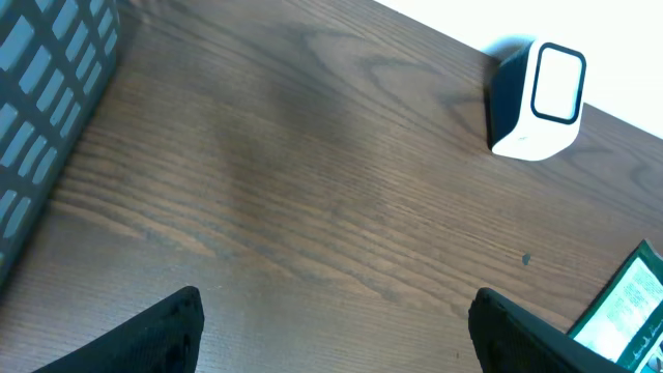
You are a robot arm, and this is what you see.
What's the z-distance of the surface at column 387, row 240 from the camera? Somewhere near 349 mm.
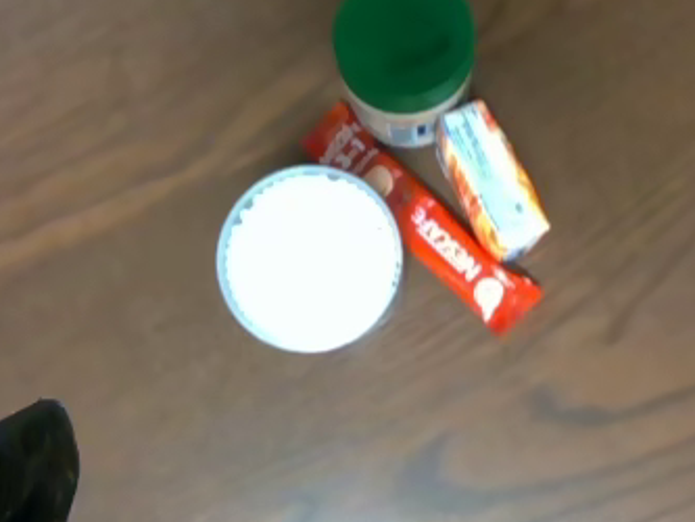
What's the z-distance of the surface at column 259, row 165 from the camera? Somewhere near 389 mm.
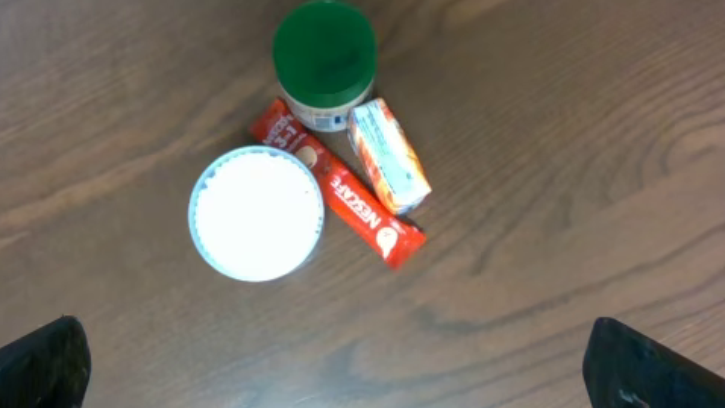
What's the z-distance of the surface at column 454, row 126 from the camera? Somewhere near 383 mm.
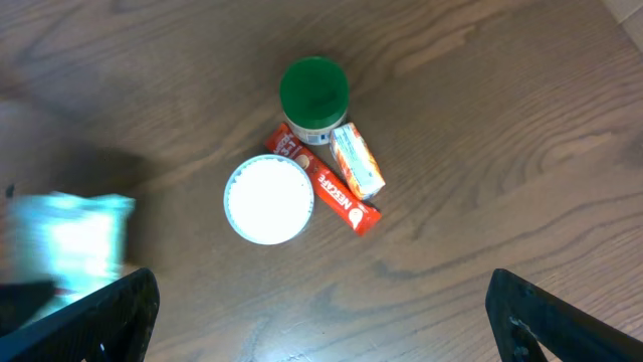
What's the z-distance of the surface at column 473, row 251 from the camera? Somewhere near 353 mm.
